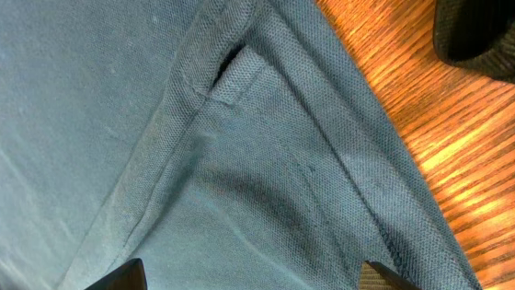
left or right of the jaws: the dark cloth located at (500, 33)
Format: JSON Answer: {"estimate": "right"}
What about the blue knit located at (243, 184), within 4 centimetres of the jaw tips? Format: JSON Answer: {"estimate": false}
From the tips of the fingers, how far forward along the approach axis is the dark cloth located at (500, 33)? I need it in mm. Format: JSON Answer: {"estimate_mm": 12}
